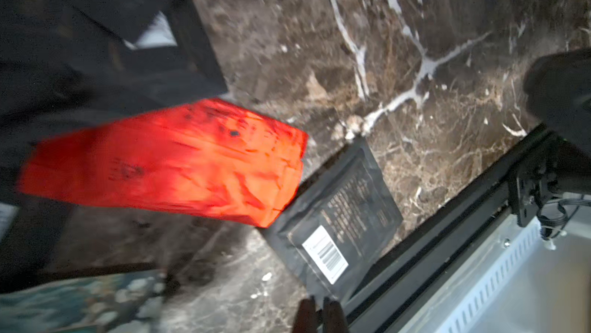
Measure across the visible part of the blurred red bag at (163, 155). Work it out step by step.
Actual size: about 4.0 cm
Edge pixels: (157, 210), (169, 108)
Size in pixels = sqrt((169 - 157)^2 + (210 - 108)^2) = 103 px
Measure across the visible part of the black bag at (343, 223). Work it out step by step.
Actual size: about 8.7 cm
Edge pixels: (293, 274), (384, 182)
Size in pixels = sqrt((384 - 293)^2 + (274 - 182)^2) = 129 px
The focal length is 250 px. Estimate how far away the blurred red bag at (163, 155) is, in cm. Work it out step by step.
Distance = focal length * actual size / size in pixels = 250 * 4.0 / 103 = 9.7 cm
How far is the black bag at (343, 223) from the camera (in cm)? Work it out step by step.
Distance = focal length * actual size / size in pixels = 250 * 8.7 / 129 = 16.9 cm
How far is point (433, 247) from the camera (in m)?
0.225
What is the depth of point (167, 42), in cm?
9.7
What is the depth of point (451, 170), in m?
0.227
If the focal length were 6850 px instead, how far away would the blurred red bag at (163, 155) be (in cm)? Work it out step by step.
Distance = focal length * actual size / size in pixels = 6850 * 4.0 / 103 = 266.0 cm
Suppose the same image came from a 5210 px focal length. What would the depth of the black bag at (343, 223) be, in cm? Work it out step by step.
Distance = focal length * actual size / size in pixels = 5210 * 8.7 / 129 = 351.4 cm
